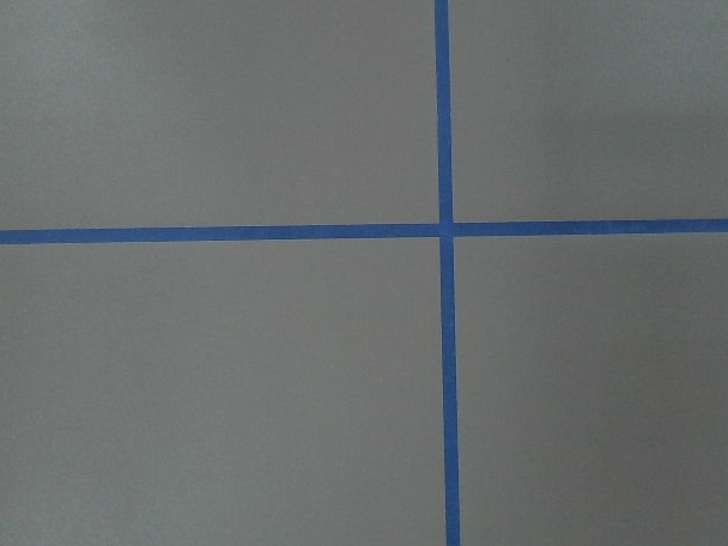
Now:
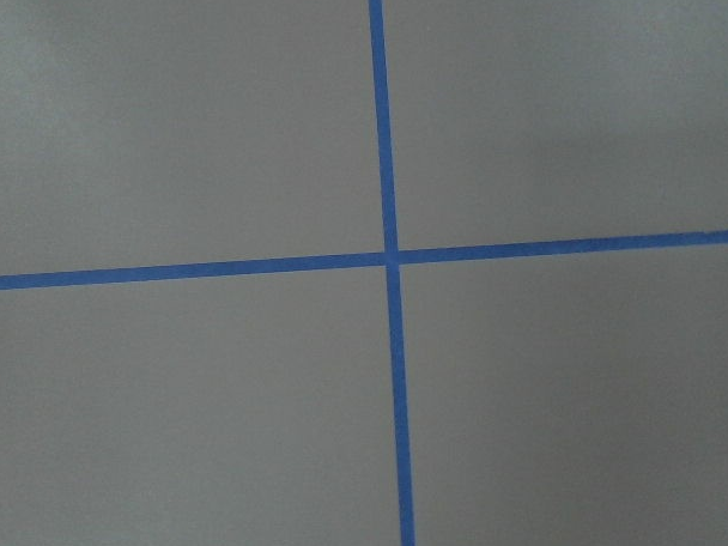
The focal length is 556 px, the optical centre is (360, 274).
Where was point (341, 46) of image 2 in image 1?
out of view
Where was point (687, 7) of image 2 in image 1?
out of view
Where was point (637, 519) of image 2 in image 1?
out of view
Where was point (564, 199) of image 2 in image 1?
out of view
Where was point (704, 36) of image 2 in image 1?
out of view
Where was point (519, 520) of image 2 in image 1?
out of view
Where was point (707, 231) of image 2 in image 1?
out of view
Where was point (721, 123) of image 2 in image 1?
out of view
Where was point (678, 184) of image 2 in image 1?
out of view
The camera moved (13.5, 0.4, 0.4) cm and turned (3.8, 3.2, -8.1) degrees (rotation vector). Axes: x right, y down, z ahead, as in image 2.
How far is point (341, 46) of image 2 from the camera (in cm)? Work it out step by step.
Match in image 1: out of view, so can't triangulate
Depth: about 37.3 cm
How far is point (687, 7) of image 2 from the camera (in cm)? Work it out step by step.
Match in image 1: out of view, so can't triangulate
Depth: about 38.7 cm
